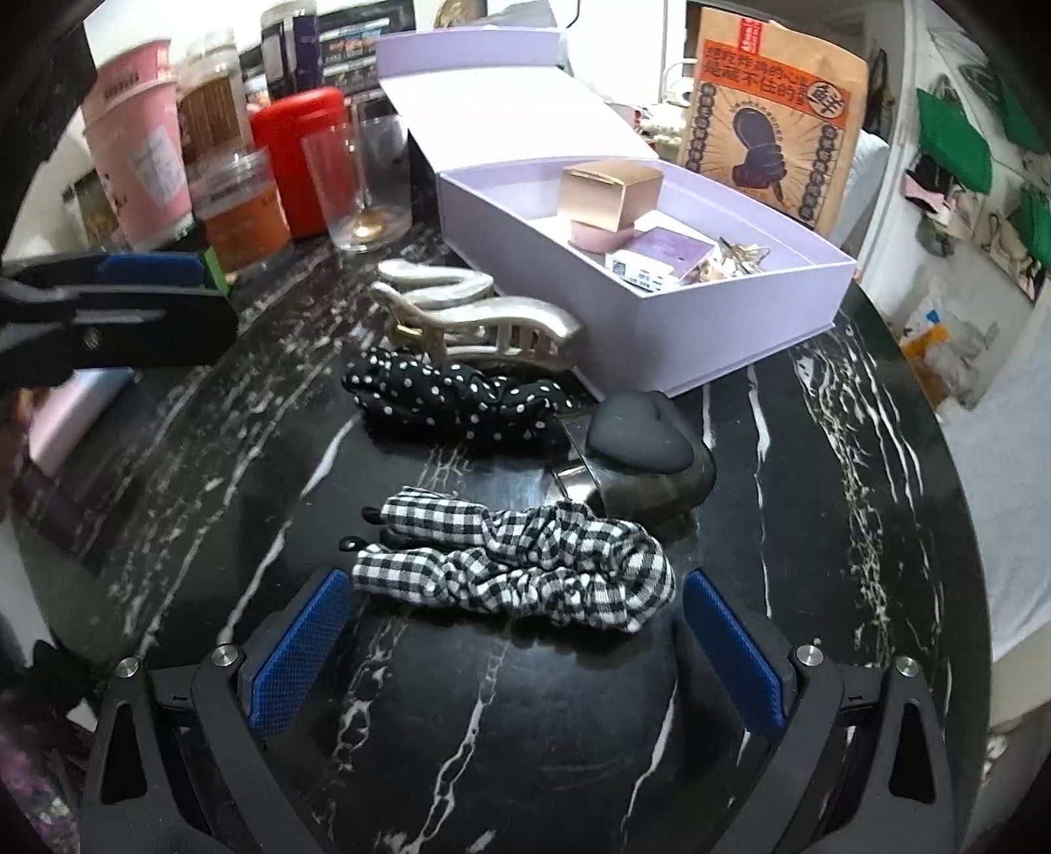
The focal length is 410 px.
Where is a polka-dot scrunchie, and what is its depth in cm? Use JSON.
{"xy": [395, 387], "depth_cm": 14.8}
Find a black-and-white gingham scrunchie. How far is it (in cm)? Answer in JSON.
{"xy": [563, 564], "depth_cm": 10.6}
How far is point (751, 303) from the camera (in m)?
0.15
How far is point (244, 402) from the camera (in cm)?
18.2
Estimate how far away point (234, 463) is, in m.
0.16
